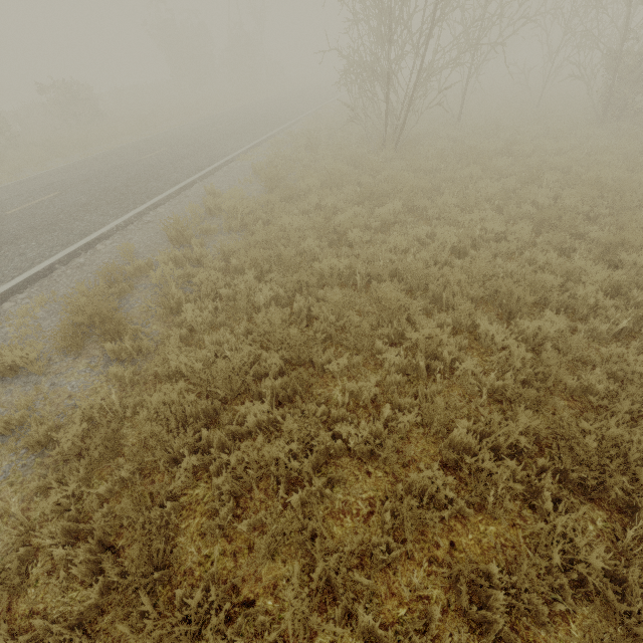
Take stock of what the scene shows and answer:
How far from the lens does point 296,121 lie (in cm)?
1941

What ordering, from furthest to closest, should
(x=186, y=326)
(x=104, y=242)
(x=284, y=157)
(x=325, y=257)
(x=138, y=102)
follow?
(x=138, y=102) → (x=284, y=157) → (x=104, y=242) → (x=325, y=257) → (x=186, y=326)

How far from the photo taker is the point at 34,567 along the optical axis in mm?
3064

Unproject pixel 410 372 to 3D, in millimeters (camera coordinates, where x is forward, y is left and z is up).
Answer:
(4559, -1261, -719)

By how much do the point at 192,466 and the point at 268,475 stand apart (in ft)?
2.83

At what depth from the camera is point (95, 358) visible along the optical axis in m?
4.94

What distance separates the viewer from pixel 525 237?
663 centimetres

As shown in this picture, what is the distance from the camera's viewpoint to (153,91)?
3378 cm

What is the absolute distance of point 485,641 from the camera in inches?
97.8

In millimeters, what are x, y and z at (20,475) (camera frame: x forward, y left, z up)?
(3639, 3406, -1745)

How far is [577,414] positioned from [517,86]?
2969 cm

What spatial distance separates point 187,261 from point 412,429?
17.0 feet

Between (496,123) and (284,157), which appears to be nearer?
(284,157)

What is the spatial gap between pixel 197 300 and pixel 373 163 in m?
7.67

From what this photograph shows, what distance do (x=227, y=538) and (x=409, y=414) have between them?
2.31 meters

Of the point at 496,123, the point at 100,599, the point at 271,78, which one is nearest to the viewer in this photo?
the point at 100,599

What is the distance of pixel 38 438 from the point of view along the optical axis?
3.73 m

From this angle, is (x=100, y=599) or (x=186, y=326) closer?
(x=100, y=599)

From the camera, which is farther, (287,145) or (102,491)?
(287,145)

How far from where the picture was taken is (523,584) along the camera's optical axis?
2.74 metres

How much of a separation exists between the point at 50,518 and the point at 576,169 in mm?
13910

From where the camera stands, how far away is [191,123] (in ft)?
67.6
